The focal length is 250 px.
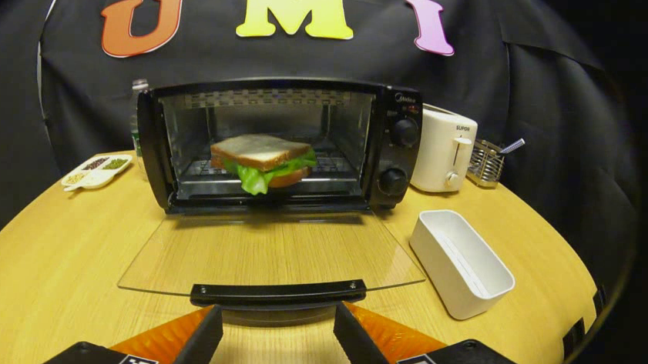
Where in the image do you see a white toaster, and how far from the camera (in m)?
[443,149], 0.358 m

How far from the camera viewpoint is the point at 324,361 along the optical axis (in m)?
0.145

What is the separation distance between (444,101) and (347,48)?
0.361 metres

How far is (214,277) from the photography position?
208mm

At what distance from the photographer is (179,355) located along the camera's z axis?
0.062 metres

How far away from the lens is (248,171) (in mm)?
264

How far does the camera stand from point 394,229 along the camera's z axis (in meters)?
0.313

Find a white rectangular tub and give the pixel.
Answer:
[459, 262]

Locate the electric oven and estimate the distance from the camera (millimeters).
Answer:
[279, 145], 305 millimeters

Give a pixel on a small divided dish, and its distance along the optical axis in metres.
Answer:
[97, 171], 0.342 metres

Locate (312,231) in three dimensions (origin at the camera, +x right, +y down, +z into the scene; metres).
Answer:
(-0.013, 0.068, 0.292)

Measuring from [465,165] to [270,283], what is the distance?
0.374 m

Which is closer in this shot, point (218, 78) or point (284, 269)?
point (284, 269)

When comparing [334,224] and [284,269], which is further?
[334,224]

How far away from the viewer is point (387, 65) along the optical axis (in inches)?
24.80

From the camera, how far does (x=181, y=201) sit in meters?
0.274

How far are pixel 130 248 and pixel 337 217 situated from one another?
0.274 meters

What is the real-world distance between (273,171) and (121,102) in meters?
0.600

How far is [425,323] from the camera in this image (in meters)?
0.183

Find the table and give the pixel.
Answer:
[45, 284]

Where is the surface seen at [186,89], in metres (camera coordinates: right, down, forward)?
(-0.135, -0.114, 0.208)

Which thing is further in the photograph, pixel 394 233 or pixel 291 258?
pixel 394 233
